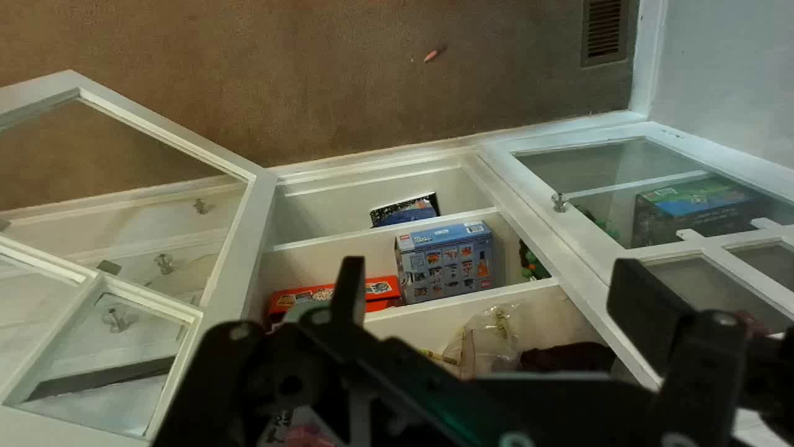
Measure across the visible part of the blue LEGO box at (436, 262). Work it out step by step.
Physical size ≈ 19.8 cm
Opposite edges: (398, 270), (492, 252)
Apparent size = √((492 - 398)² + (270 - 252)²) = 96 px
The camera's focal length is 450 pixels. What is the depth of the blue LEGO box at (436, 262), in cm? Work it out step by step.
Distance = focal length · physical size / apparent size = 450 · 19.8 / 96 = 92.8 cm
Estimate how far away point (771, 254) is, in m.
0.69
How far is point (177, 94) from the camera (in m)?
1.14
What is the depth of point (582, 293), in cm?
64.5
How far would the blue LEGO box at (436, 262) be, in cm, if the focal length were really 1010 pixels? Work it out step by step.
Distance = focal length · physical size / apparent size = 1010 · 19.8 / 96 = 208.3 cm
